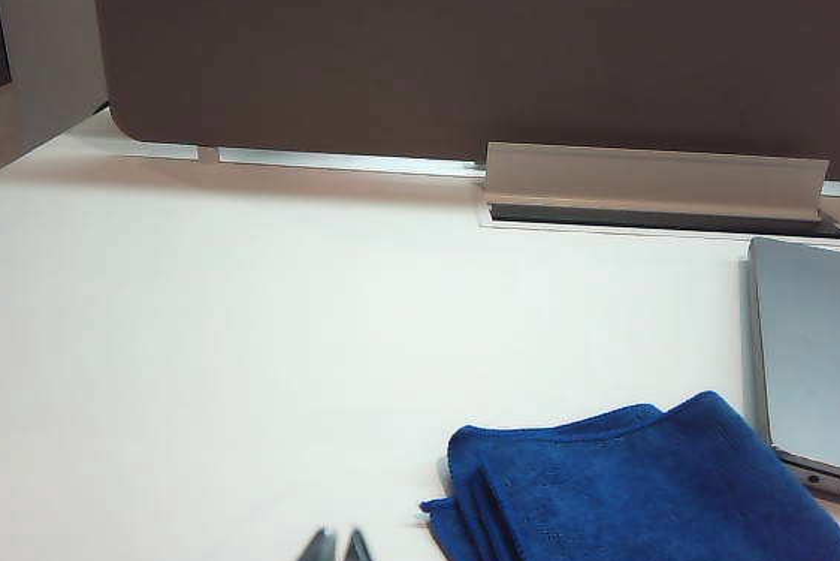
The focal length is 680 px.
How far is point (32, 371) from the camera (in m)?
0.405
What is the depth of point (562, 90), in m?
0.729
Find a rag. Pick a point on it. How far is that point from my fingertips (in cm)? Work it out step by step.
Where the fingertips would meet: at (339, 556), depth ≈ 9.5 cm
Rag: at (662, 522), depth ≈ 30.6 cm
Ahead = object depth - fingertip depth = 30.6 - 9.5 = 21.1 cm
Right of the fingertips ≈ 12.5 cm
Down from the fingertips ≈ 6.9 cm
Total distance = √(ahead² + right² + down²) = √(21.1² + 12.5² + 6.9²) = 25.5 cm
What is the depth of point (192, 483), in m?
0.330
